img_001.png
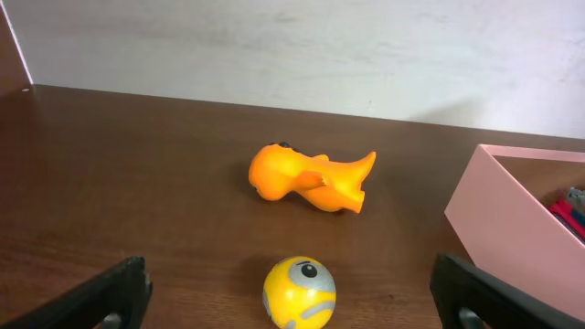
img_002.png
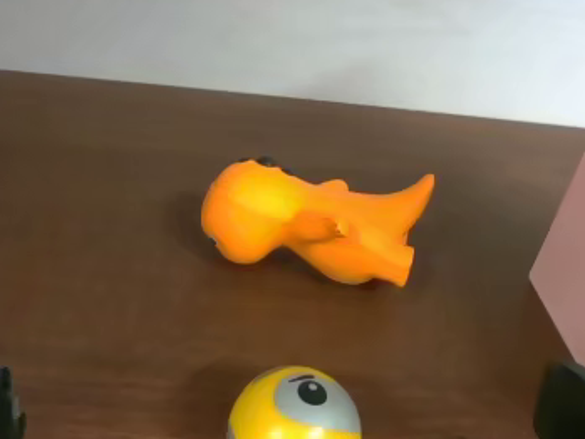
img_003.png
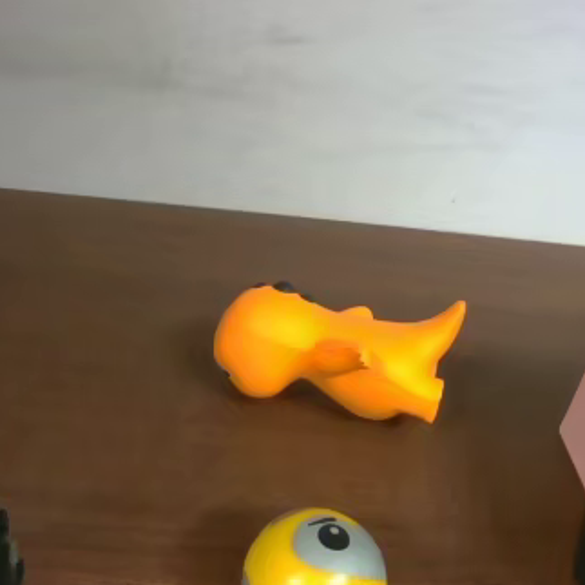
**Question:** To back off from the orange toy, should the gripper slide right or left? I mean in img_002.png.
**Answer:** Left.

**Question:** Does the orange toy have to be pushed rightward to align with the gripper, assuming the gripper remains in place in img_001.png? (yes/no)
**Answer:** No.

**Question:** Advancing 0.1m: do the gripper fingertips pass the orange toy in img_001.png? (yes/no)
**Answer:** No.

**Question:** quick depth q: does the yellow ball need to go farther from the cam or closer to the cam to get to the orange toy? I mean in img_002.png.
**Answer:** Farther.

